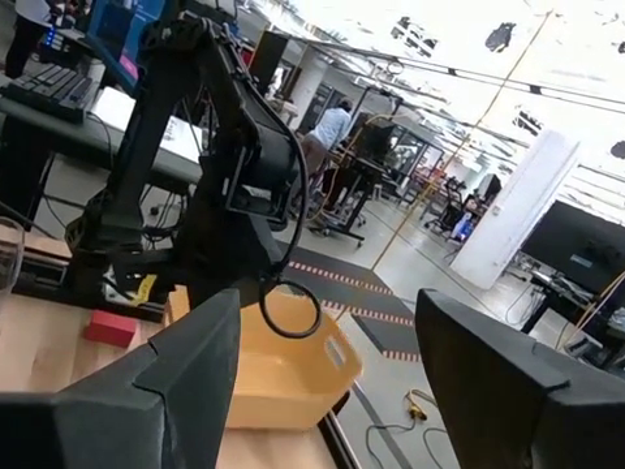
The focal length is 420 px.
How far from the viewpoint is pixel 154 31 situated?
494 mm

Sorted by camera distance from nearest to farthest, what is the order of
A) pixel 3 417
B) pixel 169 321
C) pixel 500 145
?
pixel 3 417 → pixel 169 321 → pixel 500 145

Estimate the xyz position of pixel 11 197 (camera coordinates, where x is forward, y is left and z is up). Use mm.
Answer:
(851, 639, 79)

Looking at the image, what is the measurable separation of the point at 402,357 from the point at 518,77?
3481 millimetres

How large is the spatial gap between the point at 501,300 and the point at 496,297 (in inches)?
2.62

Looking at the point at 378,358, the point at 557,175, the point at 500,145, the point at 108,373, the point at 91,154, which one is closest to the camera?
the point at 108,373

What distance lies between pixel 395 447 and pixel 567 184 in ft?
13.271

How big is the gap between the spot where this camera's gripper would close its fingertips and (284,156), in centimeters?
29.9

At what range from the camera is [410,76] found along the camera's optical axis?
5.567m

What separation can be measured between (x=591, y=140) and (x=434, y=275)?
7.618ft

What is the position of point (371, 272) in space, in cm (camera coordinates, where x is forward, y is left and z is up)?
(479.1, -65.5, -43.1)

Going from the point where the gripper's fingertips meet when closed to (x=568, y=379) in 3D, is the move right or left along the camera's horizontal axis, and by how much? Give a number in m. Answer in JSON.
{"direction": "right", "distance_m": 0.033}

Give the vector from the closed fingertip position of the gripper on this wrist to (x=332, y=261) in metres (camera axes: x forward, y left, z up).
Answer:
(4.398, -0.202, -0.264)

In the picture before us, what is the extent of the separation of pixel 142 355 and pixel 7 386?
0.502 metres

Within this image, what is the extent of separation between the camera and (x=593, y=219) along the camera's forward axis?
9.044 feet

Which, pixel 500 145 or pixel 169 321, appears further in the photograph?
pixel 500 145

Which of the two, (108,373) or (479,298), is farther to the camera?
(479,298)

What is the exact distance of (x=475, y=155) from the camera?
5.619 metres

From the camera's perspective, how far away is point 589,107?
4334 millimetres

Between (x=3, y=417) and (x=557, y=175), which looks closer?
(x=3, y=417)

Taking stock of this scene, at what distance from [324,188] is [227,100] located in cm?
488.3

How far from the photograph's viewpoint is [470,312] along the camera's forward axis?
0.090 metres

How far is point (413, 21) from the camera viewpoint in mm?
5288

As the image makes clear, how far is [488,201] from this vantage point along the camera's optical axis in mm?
5585

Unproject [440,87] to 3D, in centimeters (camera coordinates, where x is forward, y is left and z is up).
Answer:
(548.0, -162.4, 186.7)

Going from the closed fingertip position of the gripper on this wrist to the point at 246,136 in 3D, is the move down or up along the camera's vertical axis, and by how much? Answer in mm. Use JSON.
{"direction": "up", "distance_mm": 107}

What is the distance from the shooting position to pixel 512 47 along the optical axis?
4777mm
